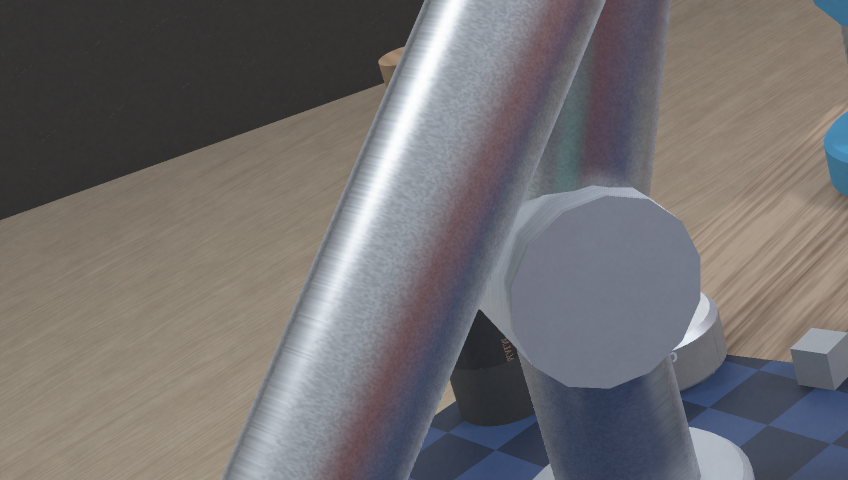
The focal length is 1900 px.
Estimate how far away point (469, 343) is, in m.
1.12
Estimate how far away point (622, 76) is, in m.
0.86
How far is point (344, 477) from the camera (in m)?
0.77
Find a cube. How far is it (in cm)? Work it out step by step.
Pixel: (821, 358)
Endpoints: (819, 329), (819, 387)
Size in pixels = 387 − 329 = 58 px
Physical size ≈ 3.3 cm
Distance = focal length × physical size / size in pixels = 1900 × 3.3 / 58 = 108.1 cm
